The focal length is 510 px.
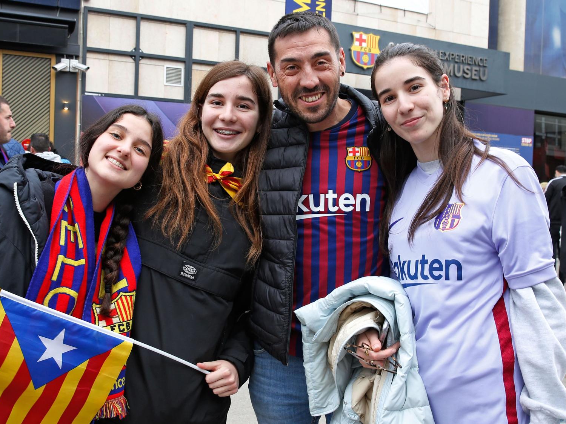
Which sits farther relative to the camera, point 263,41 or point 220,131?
point 263,41

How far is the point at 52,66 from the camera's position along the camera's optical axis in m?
9.25

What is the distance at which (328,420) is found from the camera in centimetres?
208

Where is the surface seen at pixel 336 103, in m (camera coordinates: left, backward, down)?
(-0.23, -2.26, -0.48)

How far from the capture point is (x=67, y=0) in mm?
9252

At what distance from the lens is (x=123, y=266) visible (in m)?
1.82

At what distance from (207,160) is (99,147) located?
18.5 inches

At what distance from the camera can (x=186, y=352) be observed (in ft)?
5.91

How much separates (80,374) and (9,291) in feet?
1.16

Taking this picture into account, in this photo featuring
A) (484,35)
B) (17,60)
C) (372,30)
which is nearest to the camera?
(17,60)

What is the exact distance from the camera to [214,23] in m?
10.5

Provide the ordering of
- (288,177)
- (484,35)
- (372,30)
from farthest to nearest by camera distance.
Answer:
(484,35), (372,30), (288,177)

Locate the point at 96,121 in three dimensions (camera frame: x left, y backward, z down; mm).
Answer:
(785, -2111, -382)

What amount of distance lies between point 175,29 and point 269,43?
8654 mm

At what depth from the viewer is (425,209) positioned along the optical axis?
184 cm

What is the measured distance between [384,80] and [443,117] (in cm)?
27

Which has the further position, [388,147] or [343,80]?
[343,80]

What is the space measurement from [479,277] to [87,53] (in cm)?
960

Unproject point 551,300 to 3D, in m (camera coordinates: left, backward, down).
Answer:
(-0.84, -1.63, 0.28)

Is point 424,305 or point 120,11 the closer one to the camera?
point 424,305

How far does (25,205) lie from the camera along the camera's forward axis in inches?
63.7

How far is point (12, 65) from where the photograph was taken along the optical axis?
9.03 metres

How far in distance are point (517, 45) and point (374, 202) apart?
1401 centimetres
